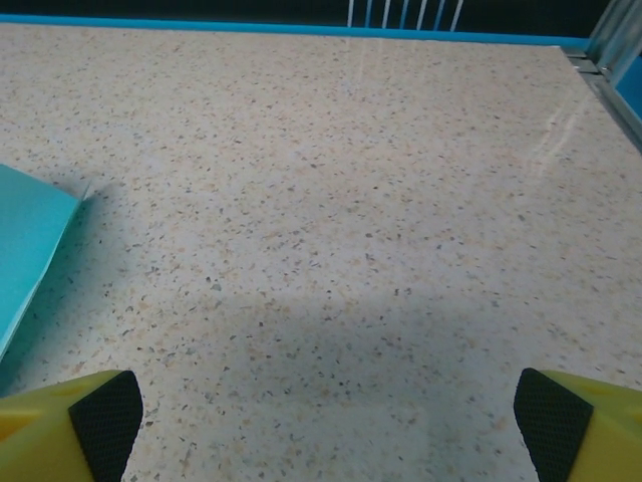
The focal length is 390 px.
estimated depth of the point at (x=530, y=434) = 9 centimeters
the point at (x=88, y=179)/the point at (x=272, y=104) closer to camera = The point at (x=88, y=179)
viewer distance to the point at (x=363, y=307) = 20 centimeters
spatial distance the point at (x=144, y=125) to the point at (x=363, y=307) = 20 centimeters
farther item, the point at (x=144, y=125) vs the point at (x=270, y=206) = The point at (x=144, y=125)
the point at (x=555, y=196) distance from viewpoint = 26 centimeters
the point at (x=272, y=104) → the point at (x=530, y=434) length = 27 centimeters
